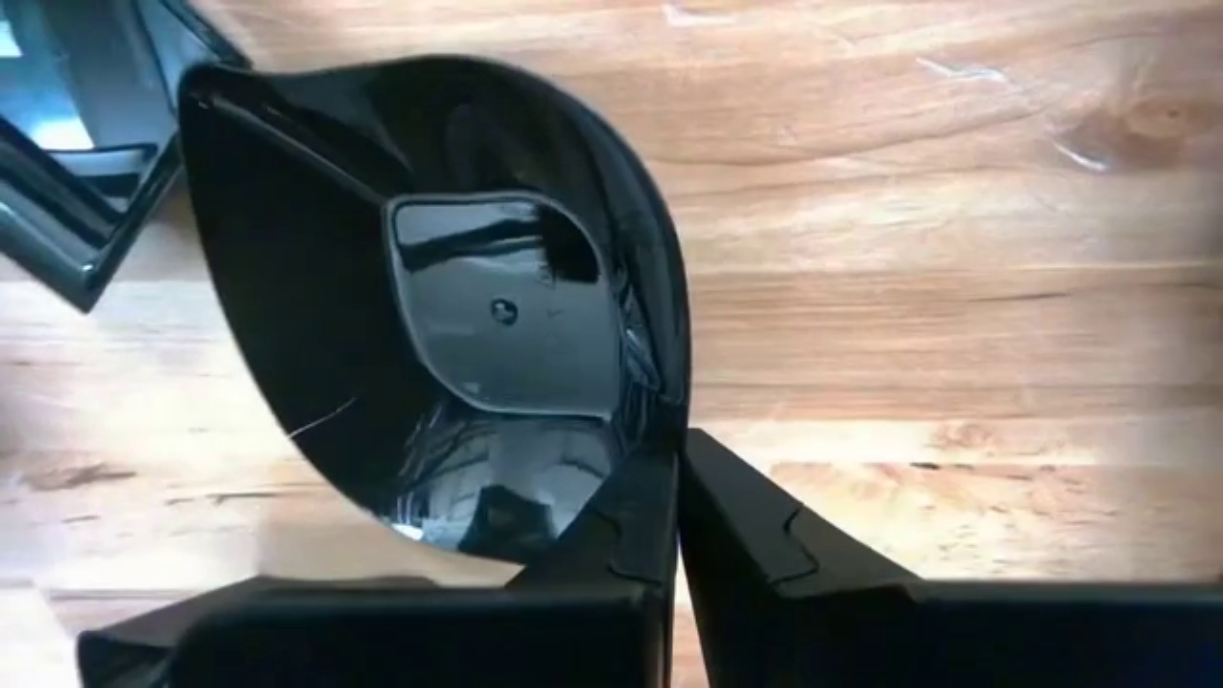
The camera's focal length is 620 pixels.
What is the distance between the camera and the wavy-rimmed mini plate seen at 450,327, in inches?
roughly 4.8 inches

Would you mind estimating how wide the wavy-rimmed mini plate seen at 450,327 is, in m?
roughly 0.093 metres

